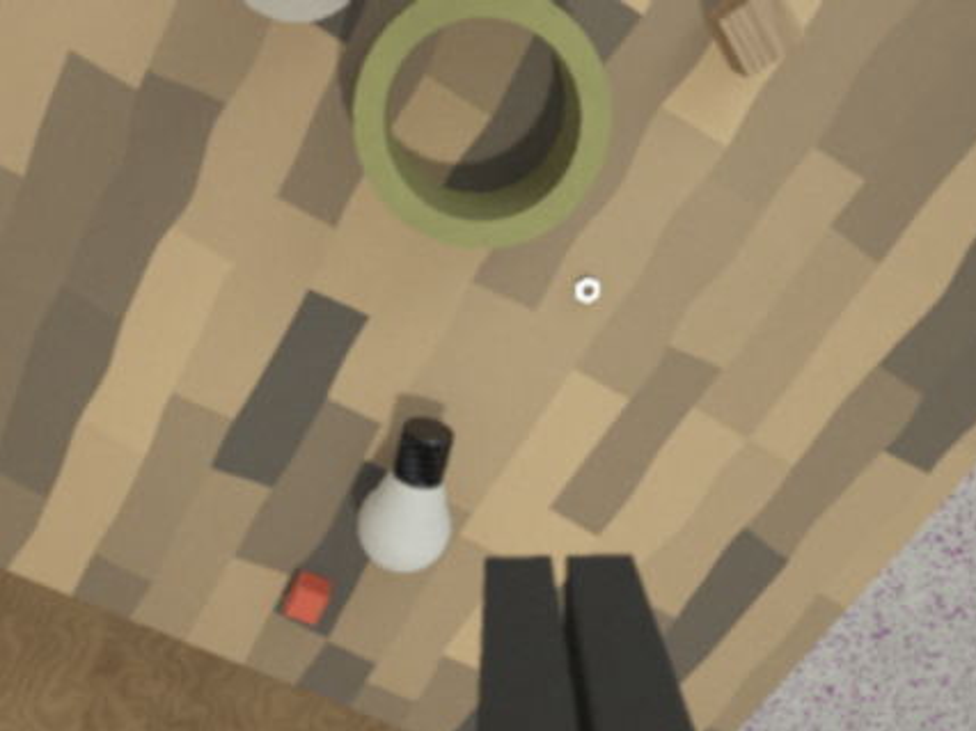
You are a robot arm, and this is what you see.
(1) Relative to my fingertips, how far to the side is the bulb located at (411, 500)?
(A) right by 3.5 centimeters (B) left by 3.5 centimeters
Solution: B
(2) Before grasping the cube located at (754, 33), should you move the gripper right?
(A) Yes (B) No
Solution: A
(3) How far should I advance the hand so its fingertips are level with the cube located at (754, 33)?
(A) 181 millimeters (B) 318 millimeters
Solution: B
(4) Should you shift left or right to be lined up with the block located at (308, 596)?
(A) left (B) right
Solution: A
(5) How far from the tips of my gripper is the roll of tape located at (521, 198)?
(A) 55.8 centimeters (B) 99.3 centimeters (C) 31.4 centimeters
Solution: C
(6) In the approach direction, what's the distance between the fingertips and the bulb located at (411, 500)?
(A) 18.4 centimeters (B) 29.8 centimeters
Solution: B
